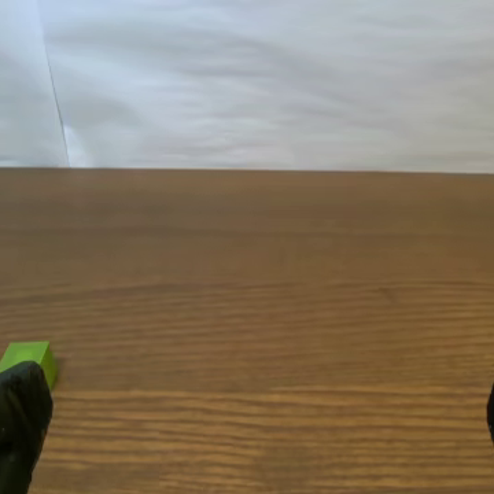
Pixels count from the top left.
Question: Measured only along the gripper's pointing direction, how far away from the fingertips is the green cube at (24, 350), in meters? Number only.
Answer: 0.159

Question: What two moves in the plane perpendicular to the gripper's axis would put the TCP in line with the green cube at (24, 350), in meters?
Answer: left: 0.168; down: 0.129

